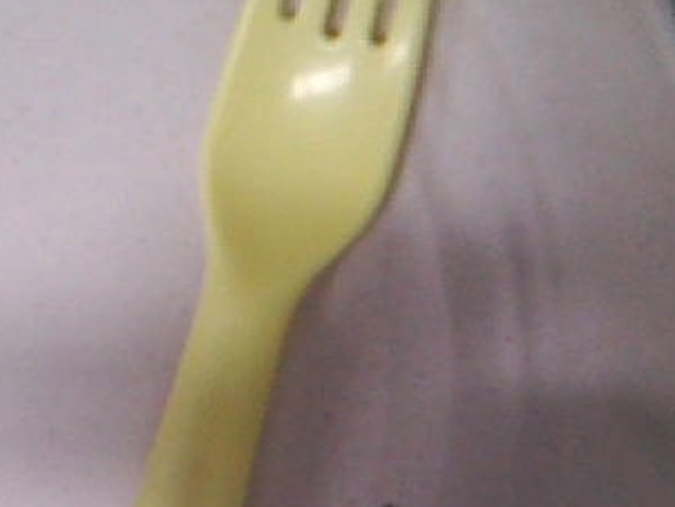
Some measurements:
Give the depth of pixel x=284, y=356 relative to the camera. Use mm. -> about 152 mm
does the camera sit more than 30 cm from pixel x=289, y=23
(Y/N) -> N
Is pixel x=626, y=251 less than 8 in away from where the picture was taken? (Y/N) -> Y
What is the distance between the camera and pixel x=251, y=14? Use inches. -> about 5.7 in
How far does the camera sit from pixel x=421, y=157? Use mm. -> about 151 mm
